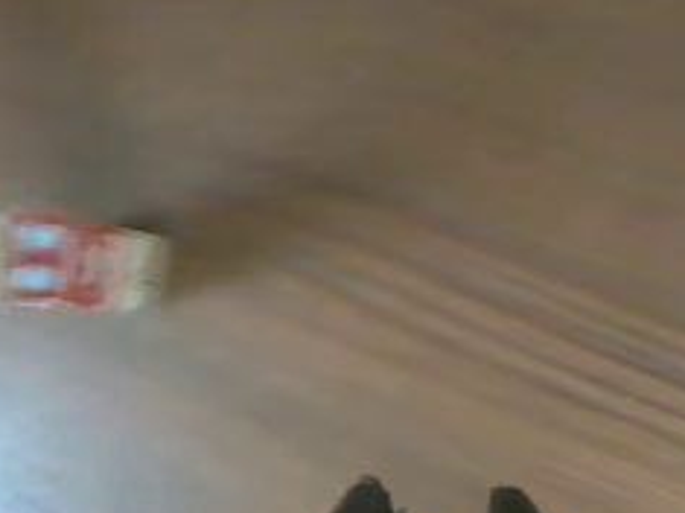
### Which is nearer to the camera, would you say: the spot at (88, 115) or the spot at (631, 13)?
The spot at (631, 13), by the look of it.

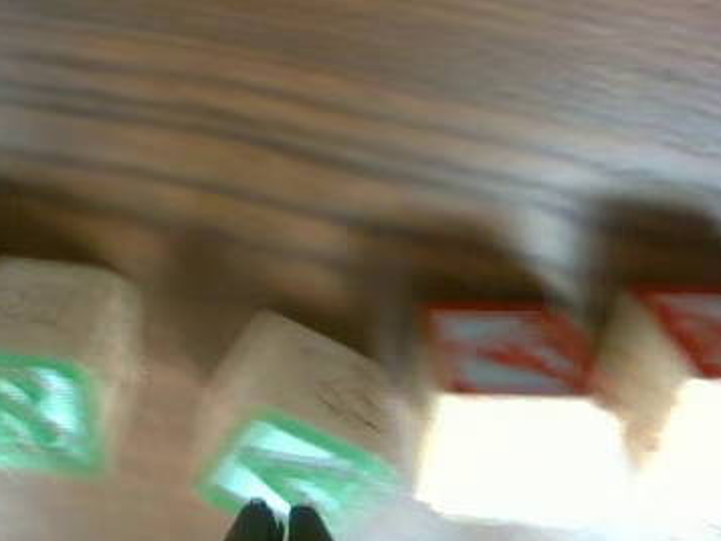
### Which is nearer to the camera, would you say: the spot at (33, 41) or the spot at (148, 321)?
The spot at (33, 41), by the look of it.

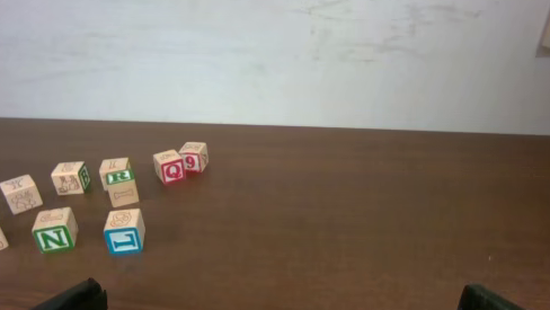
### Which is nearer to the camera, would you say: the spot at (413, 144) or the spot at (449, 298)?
The spot at (449, 298), by the look of it.

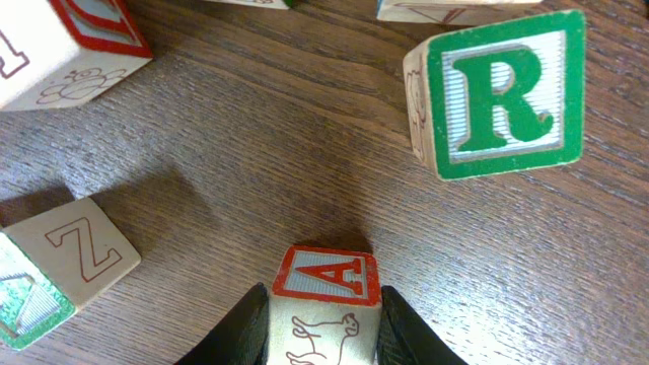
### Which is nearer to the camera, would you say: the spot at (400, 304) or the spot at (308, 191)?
The spot at (400, 304), by the look of it.

